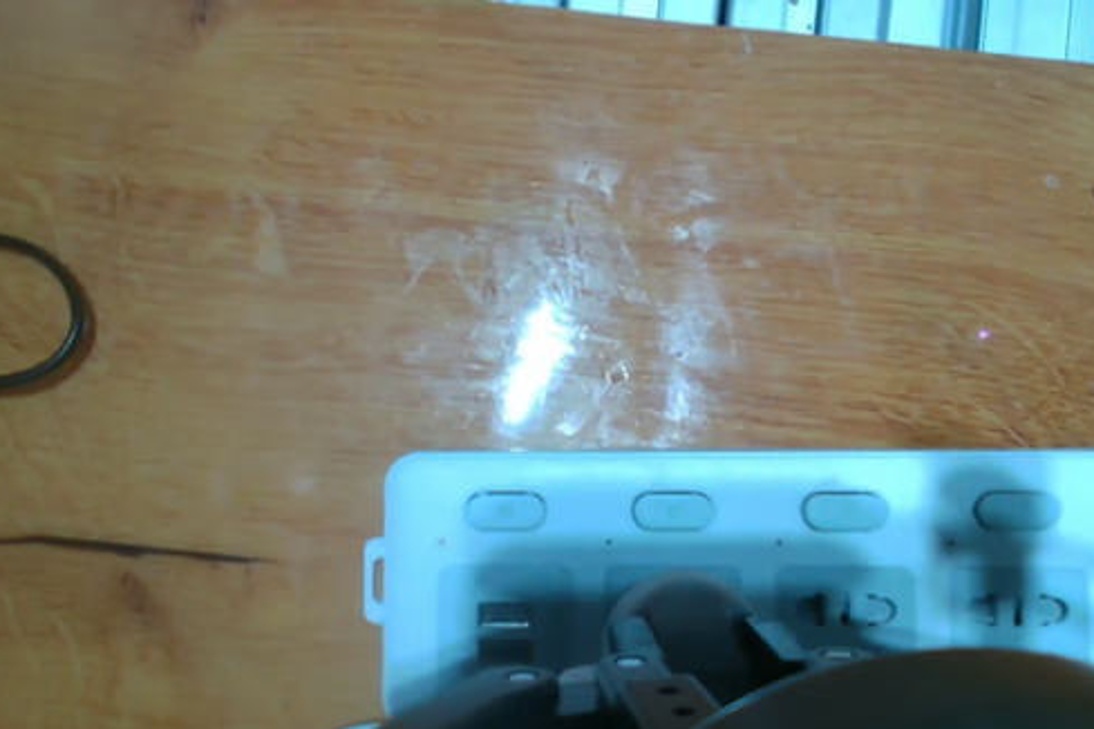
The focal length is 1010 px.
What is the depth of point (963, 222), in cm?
28.7
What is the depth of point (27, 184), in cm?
29.3
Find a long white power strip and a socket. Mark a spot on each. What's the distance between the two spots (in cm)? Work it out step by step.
Long white power strip: at (1030, 548), depth ~ 25.0 cm
Socket: at (1019, 604), depth ~ 25.0 cm
Gap in the image plane ~ 1.4 cm
Depth gap = 25.0 - 25.0 = 0.0 cm
Straight-line distance = sqrt(gap in the image plane**2 + depth gap**2) = sqrt(1.4**2 + 0.0**2) = 1.4 cm
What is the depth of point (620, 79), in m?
0.29
